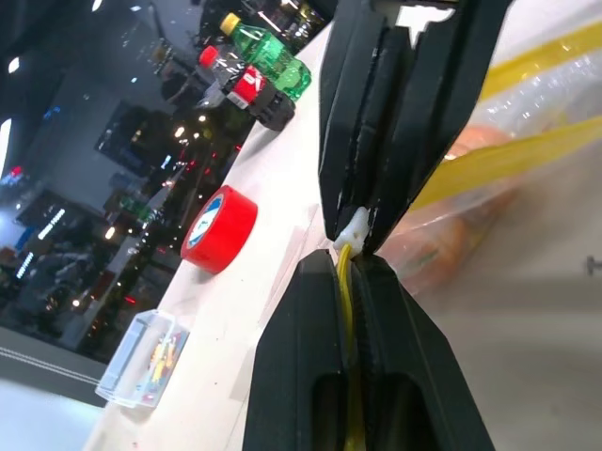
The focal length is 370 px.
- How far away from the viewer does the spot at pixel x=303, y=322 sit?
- 6.7 centimetres
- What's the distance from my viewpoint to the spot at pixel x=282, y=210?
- 39.6 centimetres
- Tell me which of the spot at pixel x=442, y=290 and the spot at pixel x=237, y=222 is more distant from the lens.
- The spot at pixel x=237, y=222
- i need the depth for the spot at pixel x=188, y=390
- 34.6 centimetres
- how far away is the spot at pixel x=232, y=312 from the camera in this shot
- 36.2 centimetres
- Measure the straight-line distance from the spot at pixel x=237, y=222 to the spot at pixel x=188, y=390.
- 18.5 centimetres
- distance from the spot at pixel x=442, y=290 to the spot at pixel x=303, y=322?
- 12.8 centimetres
